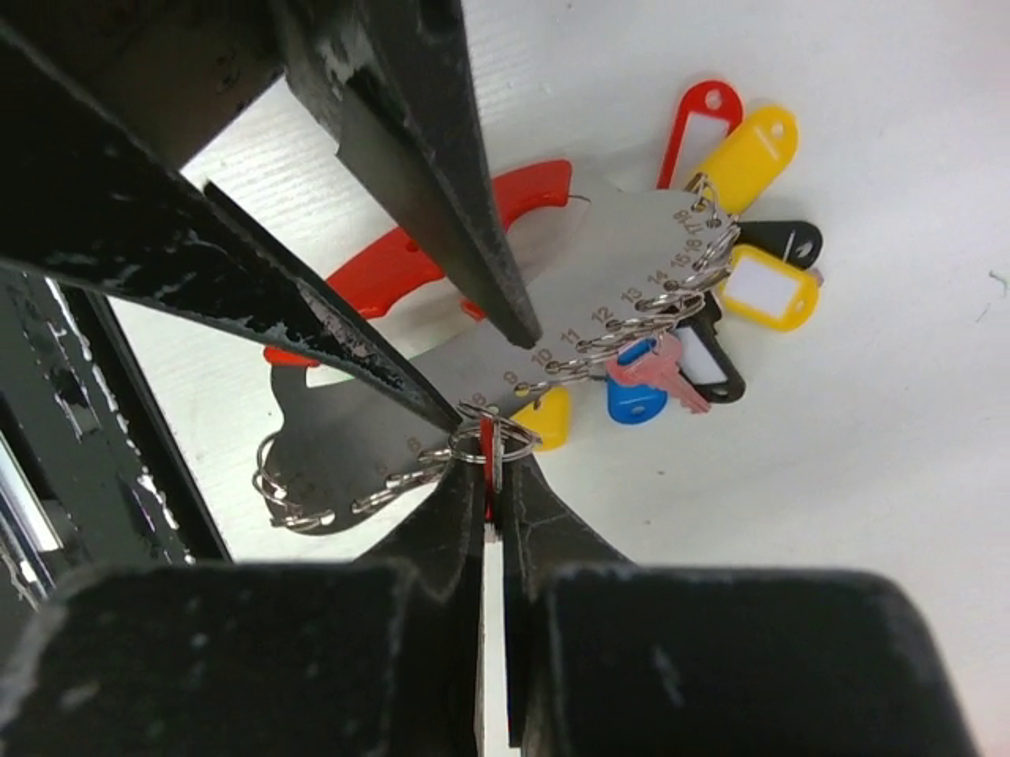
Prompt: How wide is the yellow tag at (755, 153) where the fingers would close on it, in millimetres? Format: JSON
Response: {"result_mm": 20}

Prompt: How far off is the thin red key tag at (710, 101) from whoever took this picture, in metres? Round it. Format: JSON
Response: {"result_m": 0.20}

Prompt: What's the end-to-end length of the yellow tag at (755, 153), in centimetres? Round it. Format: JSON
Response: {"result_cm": 3}

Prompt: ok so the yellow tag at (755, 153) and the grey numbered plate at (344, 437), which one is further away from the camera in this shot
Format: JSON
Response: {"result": "yellow tag"}

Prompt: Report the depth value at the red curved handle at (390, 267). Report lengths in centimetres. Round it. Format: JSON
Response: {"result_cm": 20}

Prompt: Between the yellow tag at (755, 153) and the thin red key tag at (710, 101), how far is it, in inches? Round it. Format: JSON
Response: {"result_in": 1}

